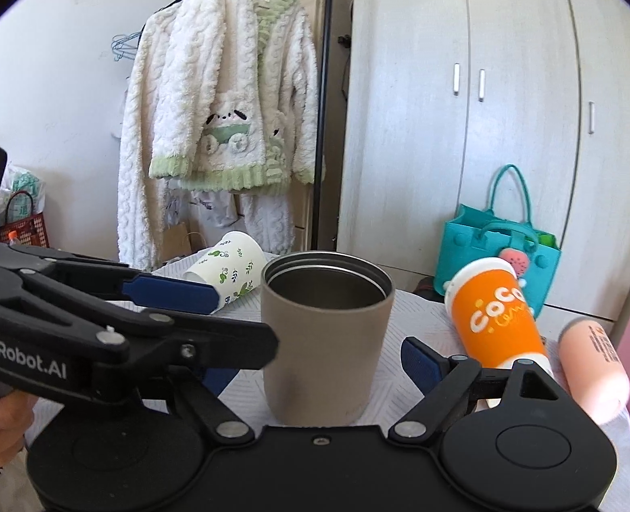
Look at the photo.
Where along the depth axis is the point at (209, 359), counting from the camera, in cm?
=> 8.7 cm.
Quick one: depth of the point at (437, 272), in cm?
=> 70.1 cm.
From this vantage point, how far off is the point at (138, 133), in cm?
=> 72.1 cm.
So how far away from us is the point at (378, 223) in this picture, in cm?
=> 90.4 cm.
